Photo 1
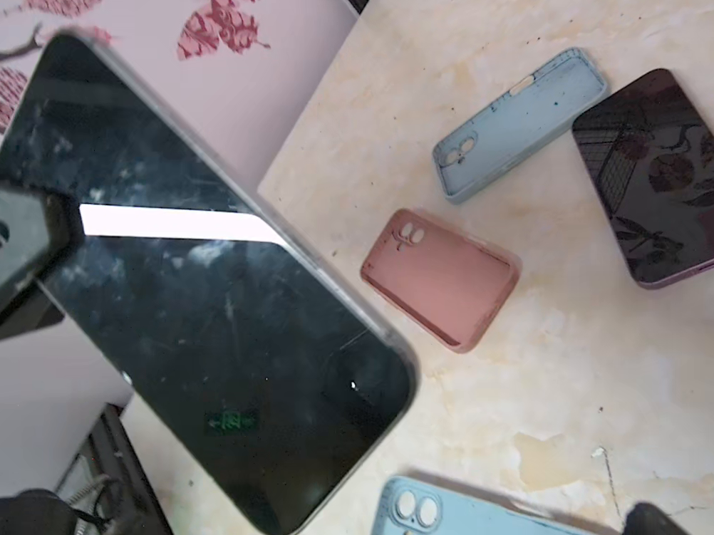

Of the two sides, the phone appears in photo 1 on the right.
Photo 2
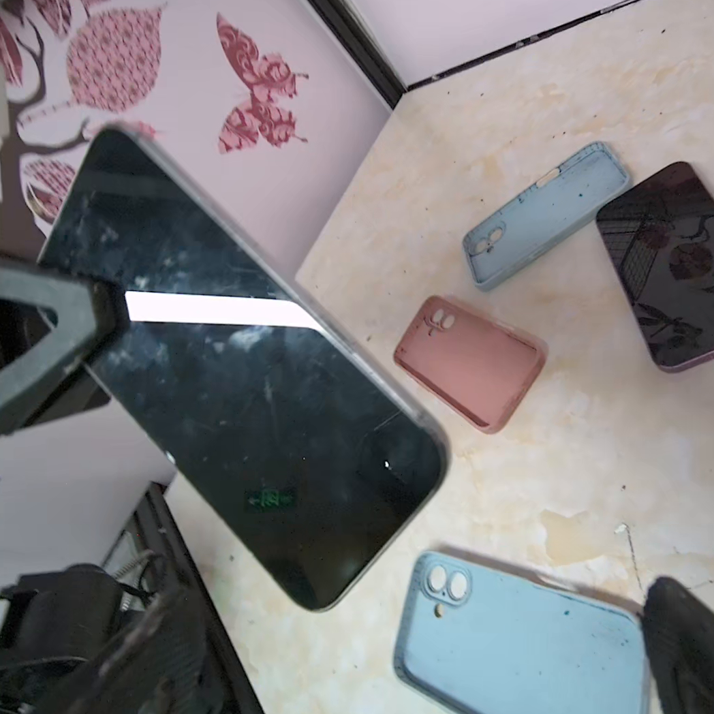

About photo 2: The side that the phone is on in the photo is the right.
